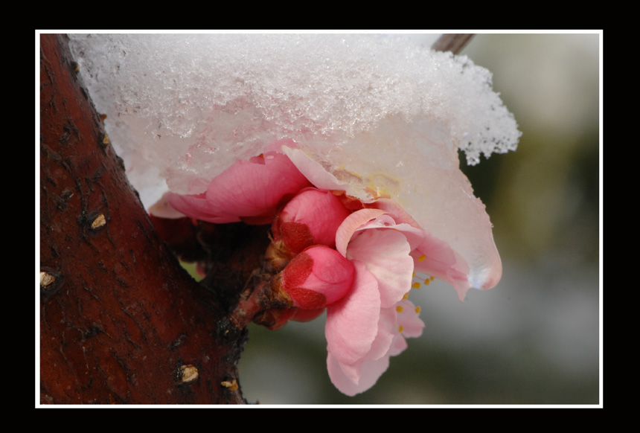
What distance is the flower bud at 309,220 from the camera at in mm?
85mm.
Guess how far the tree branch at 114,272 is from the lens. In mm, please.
84mm.
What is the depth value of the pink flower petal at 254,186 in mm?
86mm.
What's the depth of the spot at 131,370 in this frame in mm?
84mm.
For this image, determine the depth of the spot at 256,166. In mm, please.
85mm.
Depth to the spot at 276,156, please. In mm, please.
86mm.
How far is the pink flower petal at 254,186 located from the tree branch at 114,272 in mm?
22mm.
